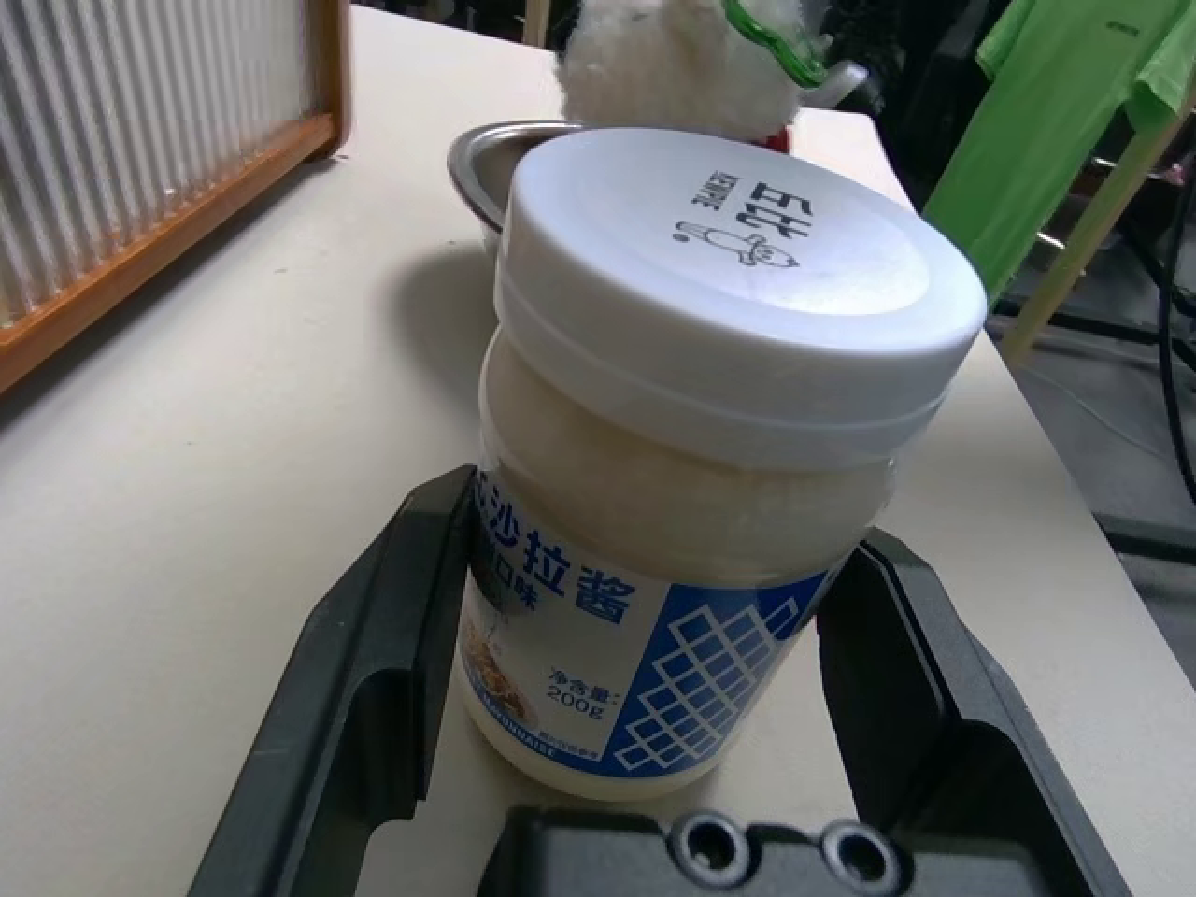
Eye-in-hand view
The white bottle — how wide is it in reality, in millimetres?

45 millimeters

